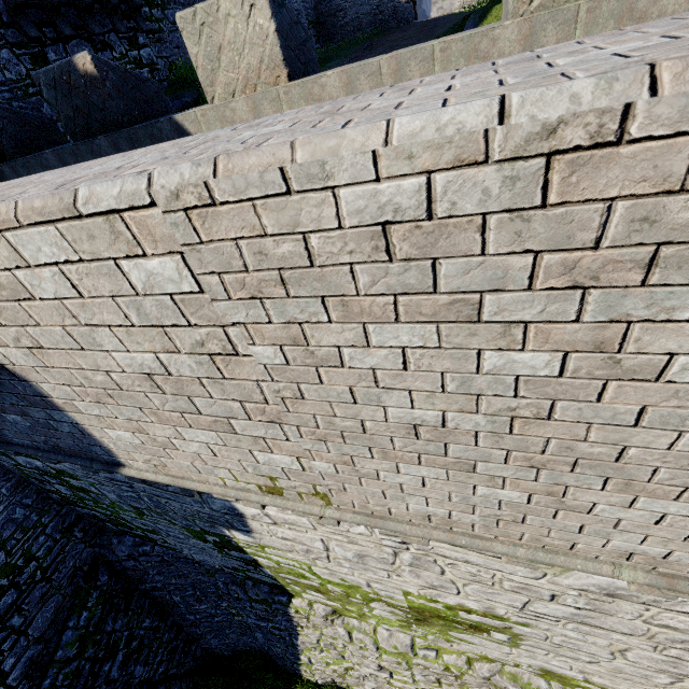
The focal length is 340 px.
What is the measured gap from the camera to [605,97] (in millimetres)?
744

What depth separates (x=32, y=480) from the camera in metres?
8.22

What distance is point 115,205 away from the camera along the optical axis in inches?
50.9

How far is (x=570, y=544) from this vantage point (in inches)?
81.9

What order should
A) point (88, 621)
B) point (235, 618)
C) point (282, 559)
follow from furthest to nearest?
point (235, 618), point (88, 621), point (282, 559)

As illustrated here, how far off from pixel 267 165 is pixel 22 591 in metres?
12.6

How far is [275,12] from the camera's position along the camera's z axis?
4.18 metres

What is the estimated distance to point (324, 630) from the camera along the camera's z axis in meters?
9.41

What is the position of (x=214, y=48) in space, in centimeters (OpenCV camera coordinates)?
(-171, -390, 454)

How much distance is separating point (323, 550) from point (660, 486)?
5018 mm

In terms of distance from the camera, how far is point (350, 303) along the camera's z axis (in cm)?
130

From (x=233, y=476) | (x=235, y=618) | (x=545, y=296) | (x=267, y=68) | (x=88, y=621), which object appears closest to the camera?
(x=545, y=296)

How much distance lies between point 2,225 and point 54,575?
11799 mm

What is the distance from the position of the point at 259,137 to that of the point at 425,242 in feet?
2.39

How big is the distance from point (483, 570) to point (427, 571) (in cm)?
89

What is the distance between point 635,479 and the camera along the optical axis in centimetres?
152

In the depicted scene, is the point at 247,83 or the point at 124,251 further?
the point at 247,83

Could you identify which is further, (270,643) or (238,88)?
(270,643)

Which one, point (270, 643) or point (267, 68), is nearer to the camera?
point (267, 68)

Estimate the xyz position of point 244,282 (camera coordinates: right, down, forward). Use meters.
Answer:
(-0.40, -0.25, 1.38)

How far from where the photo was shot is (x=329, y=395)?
5.68 feet

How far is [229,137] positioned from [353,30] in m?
38.2

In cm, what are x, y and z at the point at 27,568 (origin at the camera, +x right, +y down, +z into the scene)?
(-787, 557, 855)
